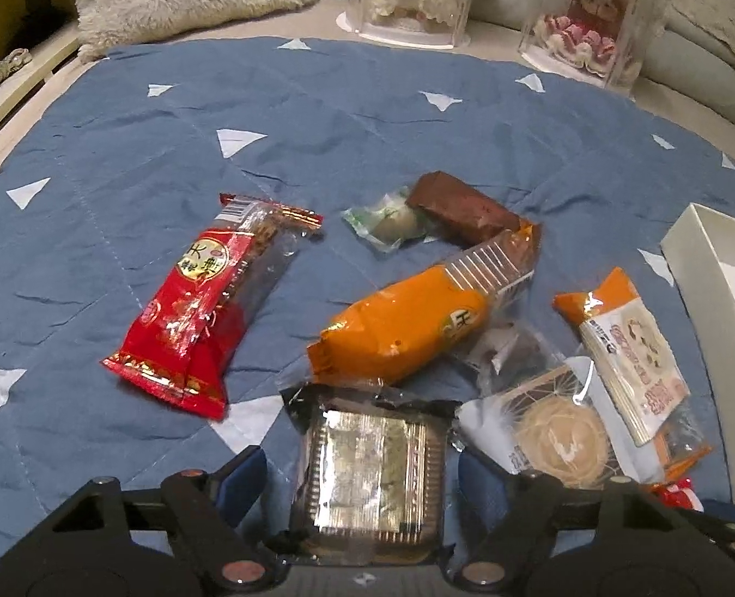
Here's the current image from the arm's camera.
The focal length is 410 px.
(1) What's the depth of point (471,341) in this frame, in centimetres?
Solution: 19.4 cm
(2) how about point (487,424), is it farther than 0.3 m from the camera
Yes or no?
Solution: no
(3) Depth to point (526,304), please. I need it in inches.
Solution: 9.2 in
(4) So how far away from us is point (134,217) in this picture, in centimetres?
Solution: 22.9 cm
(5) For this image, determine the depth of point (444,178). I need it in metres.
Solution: 0.272 m
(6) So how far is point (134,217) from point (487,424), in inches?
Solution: 9.4 in
